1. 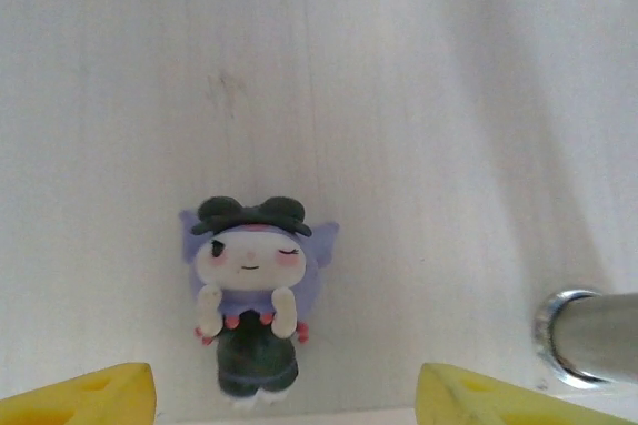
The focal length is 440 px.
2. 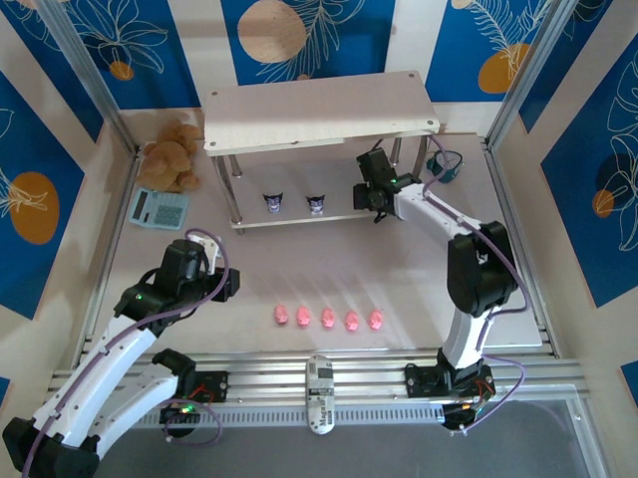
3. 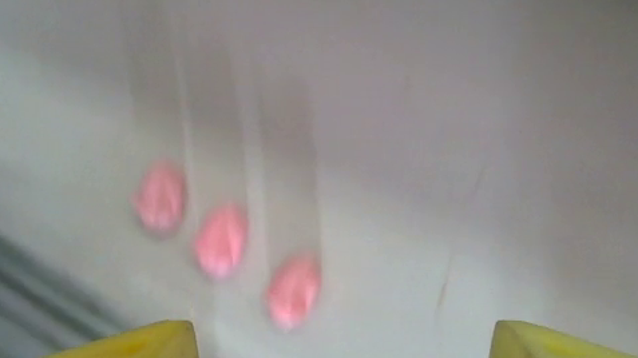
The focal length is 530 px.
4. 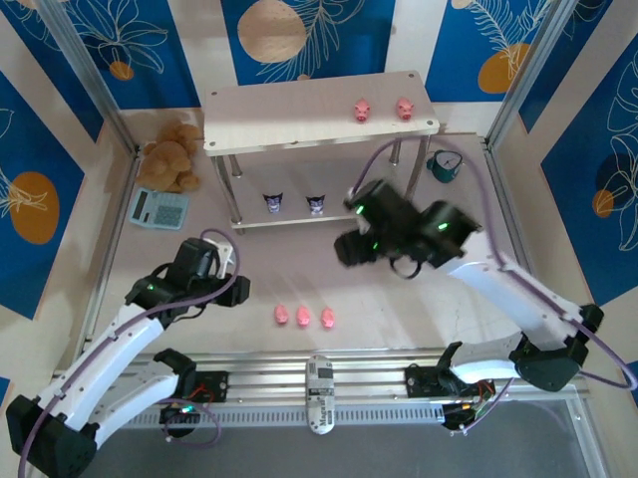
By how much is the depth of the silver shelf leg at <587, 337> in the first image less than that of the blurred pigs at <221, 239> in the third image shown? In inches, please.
9.0
